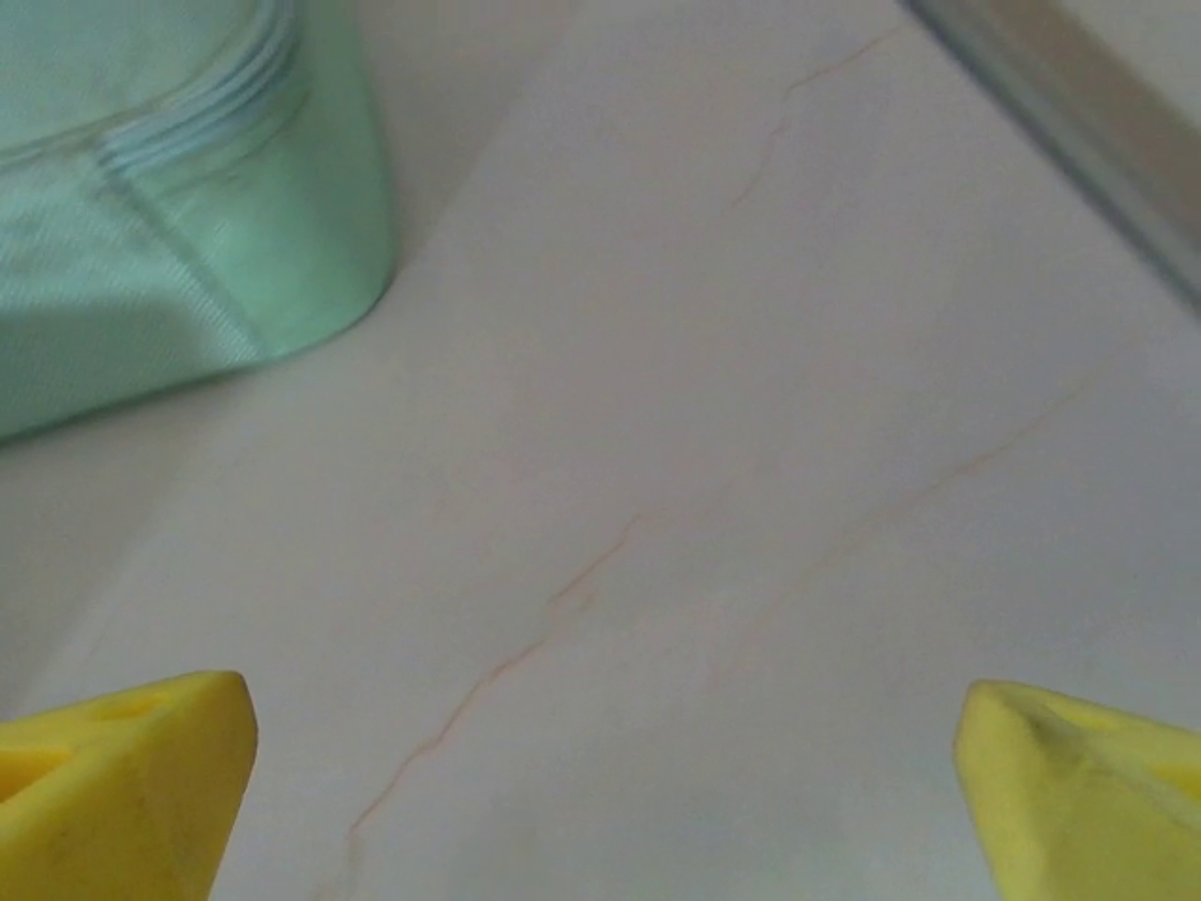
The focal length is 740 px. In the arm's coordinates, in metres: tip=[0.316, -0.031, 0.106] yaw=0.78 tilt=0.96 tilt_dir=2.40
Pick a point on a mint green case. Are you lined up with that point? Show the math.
Mint green case: at (171, 209)
Going straight down, the gripper lands at: (633, 775)
Error right in the image ≈ -0.107 m
Error up in the image ≈ 0.120 m
Image right, in the arm's axes = (cos(yaw), sin(yaw)) = (cos(0.78), sin(0.78)) = (0.711, 0.703)
Image up, in the arm's axes = (-sin(yaw), cos(yaw)) = (-0.703, 0.711)
Move = error right × image right + error up × image up = -0.107 × (0.711, 0.703) + 0.120 × (-0.703, 0.711) = (-0.160, 0.010) m
Target = tip + move = (0.316, -0.031) + (-0.160, 0.010) = (0.156, -0.021) m
Length of the move = √((-0.160)² + 0.010²) = 0.160 m
Lined up (within 0.02 m)? 0.160 ≥ 0.02, so no
